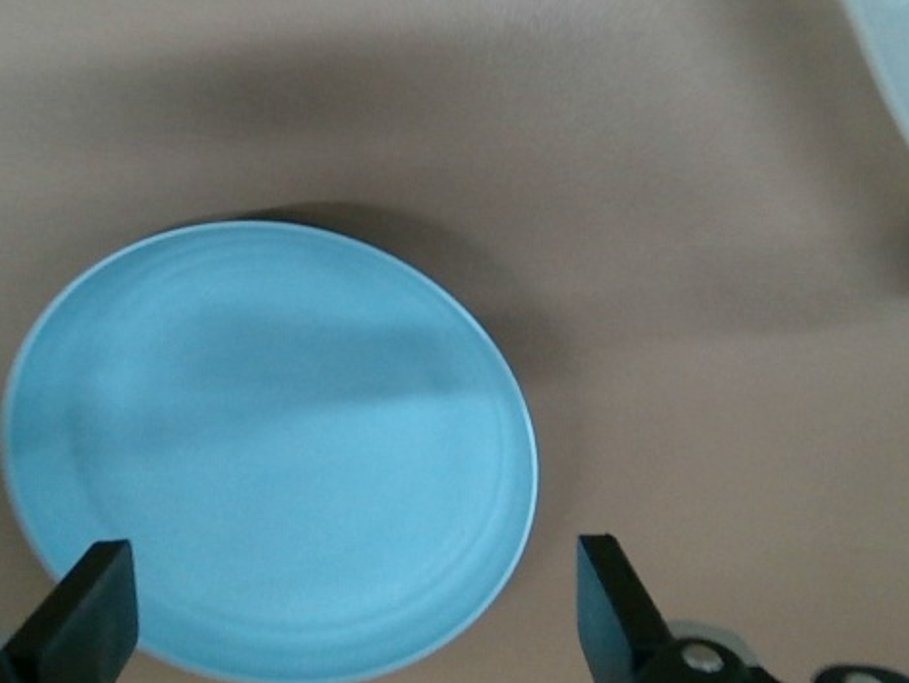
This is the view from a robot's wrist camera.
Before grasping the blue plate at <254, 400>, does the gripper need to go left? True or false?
True.
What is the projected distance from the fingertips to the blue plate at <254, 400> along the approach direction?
13.1 cm.
